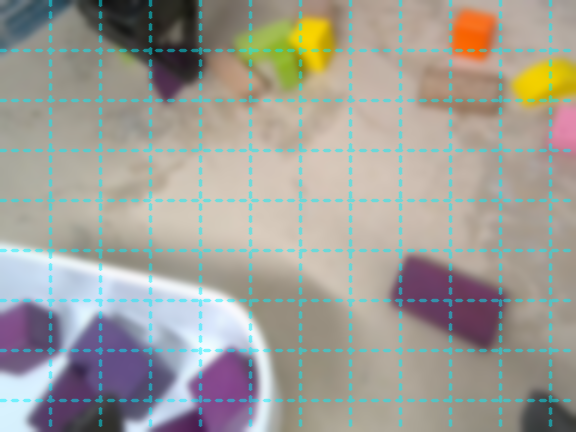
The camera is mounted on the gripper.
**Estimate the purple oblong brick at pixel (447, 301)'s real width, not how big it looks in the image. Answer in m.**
Just about 0.033m.

